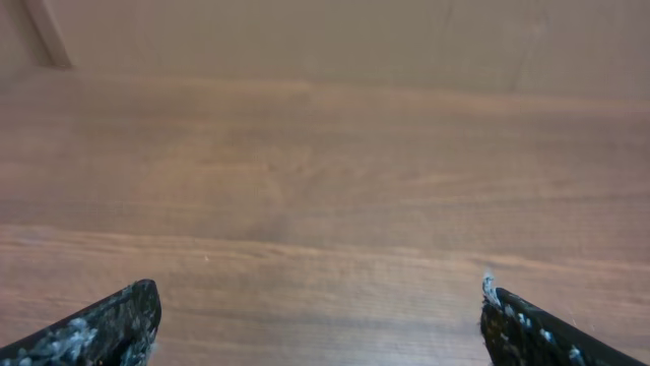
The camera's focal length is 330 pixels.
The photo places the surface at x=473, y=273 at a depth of 29.8 cm.
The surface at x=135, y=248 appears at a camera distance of 30.9 cm.
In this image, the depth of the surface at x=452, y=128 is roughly 49.0 cm.
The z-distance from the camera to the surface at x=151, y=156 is 41.9 cm.
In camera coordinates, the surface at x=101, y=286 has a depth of 27.8 cm.
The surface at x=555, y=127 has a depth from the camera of 50.1 cm.
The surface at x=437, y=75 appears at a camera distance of 58.6 cm.
